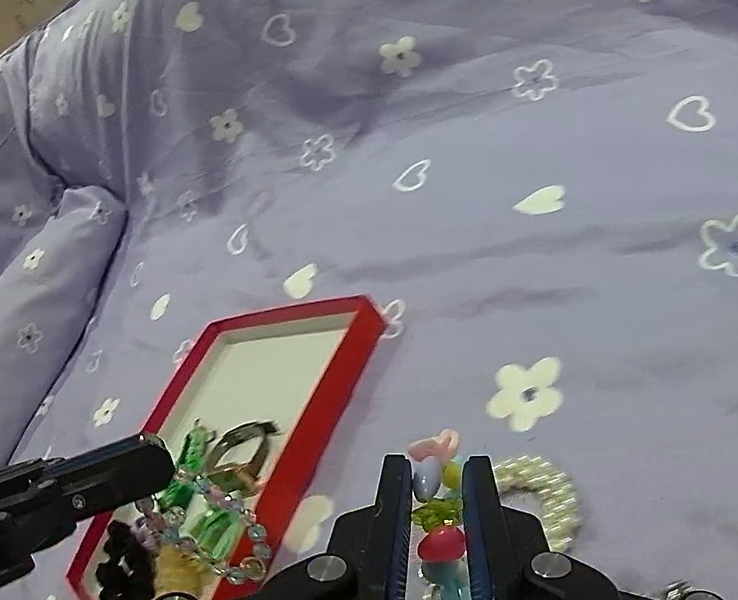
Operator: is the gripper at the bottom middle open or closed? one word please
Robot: closed
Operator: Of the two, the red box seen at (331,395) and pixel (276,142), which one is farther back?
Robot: Pixel (276,142)
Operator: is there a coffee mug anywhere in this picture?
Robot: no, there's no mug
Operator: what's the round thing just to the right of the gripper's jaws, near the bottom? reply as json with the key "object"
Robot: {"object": "pearl bead bracelet"}
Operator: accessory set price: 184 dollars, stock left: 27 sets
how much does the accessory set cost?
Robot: the accessory set costs 184 dollars.
